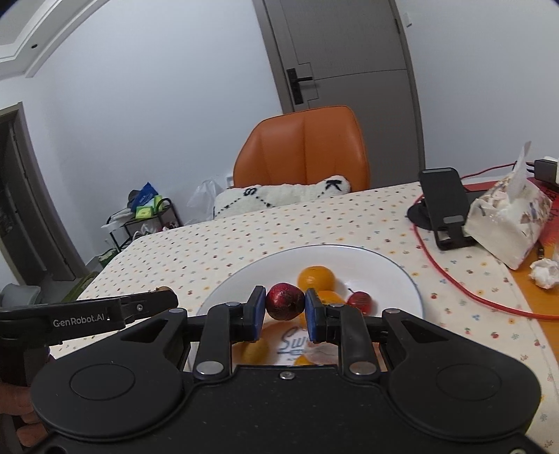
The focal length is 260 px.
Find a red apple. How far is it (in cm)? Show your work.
Pixel: (284, 298)
Endpoints: (285, 283), (285, 320)
Size in pixels = 320 − 283 = 37 px
Real size ≈ 1.9 cm
Depth = focal length × real size / size in pixels = 260 × 1.9 / 37 = 13.4 cm
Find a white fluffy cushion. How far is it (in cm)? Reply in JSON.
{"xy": [237, 200], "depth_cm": 80.6}
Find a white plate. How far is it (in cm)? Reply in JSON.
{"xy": [358, 268], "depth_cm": 25.8}
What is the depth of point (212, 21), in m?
1.233
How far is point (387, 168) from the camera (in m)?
1.649
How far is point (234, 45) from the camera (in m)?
1.322
